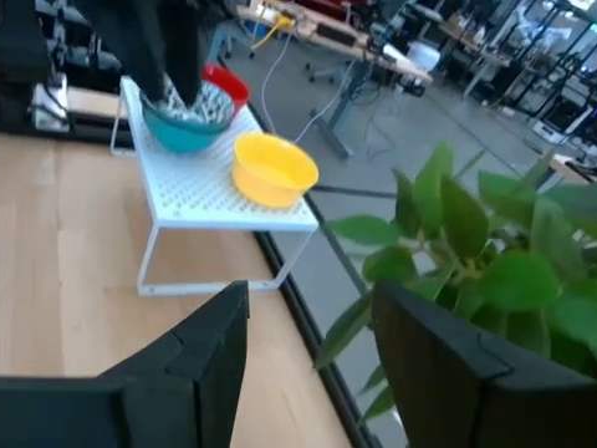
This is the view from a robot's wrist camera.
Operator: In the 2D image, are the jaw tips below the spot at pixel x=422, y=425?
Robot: No.
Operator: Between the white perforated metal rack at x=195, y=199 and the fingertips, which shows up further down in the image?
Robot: The fingertips.
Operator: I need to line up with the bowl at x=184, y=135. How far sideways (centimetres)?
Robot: Left: 11.4 cm.
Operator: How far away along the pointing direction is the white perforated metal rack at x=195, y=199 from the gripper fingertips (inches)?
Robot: About 14.2 in.
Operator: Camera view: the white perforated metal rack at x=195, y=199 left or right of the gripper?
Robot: Left.
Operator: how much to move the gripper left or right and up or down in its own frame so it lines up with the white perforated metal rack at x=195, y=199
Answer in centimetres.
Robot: Left: 9.7 cm; down: 8.2 cm.
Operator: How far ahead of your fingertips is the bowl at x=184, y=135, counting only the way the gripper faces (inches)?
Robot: About 16.0 in.
